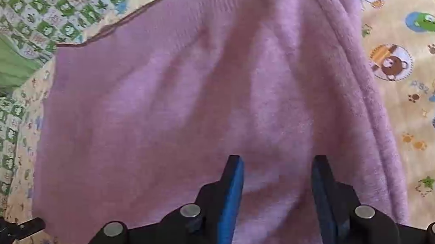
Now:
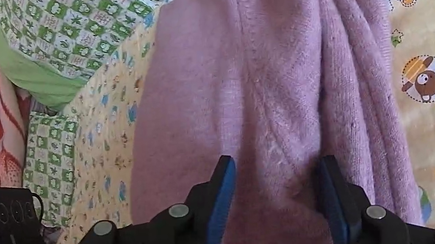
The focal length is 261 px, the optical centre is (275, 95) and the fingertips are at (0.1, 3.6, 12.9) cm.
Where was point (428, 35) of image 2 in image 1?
[393, 29]
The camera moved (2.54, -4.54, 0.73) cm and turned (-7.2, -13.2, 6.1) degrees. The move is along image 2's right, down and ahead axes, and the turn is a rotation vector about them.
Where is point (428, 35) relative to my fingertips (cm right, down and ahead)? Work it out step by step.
In image 1: (393, 29)
Lens distortion: large, but it has little effect on this depth
With the camera's turn undone = (393, 29) rotated by (7.2, 13.2, -6.1) degrees = (472, -39)
Shift in y = -39 − 35 = -74 px
Pixels from centre = -39 − 95 = -134 px
Depth = (focal length × move down − pixels from centre × move ahead) / shift = (261 × (-4.54) − (-134) × 0.73) / (-74) = (-1184.94 − (-97.82)) / (-74) = -1087.12 / (-74) = 14.7 cm
Right of the camera ≈ 10.1 cm
Down from the camera ≈ -3.9 cm
From the fingertips = (right, down, depth) − fingertips = (10.1, -3.9, 14.7) − (0.1, 3.6, 12.9) = (10.0, -7.5, 1.8) cm
Is that point where the fingertips would close? no
